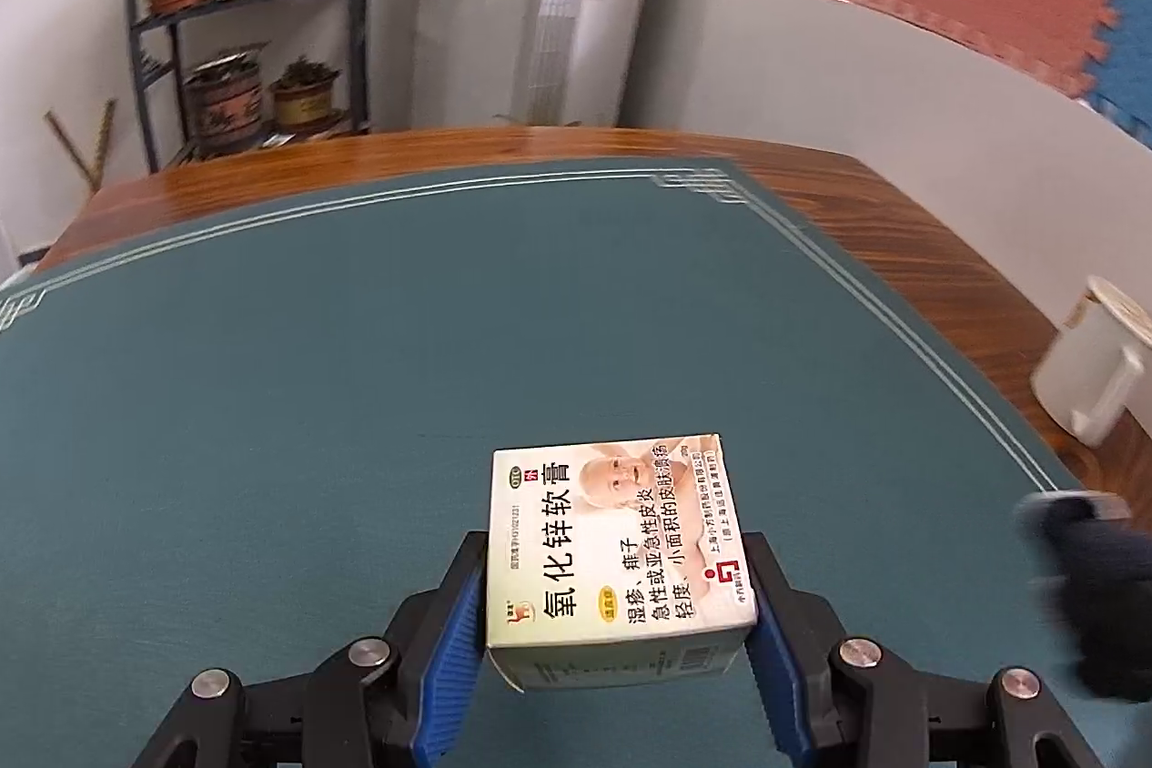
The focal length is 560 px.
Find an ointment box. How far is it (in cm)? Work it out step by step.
Location: (621, 560)
Opposite edges: (485, 573), (743, 552)
Span in pixels = √((743 - 485)² + (573 - 552)²) = 259 px
Physical span ≈ 5.0 cm
Depth = focal length · physical span / span in pixels = 560 · 5.0 / 259 = 10.8 cm
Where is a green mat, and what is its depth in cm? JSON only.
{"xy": [244, 451], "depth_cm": 21.7}
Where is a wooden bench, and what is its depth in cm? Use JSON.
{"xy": [908, 233], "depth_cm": 52.6}
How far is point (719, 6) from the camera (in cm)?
95.0
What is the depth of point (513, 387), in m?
0.272
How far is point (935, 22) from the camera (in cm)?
52.7
